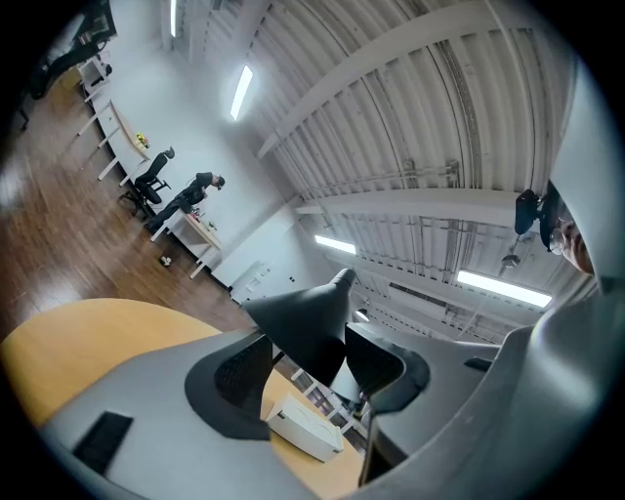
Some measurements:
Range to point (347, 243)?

Approximately 2.689 m.

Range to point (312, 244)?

Approximately 4.374 m.

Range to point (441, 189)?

Approximately 1.290 m.

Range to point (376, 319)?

Approximately 5.448 m.

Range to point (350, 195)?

Approximately 2.441 m.

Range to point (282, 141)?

Approximately 2.333 m.

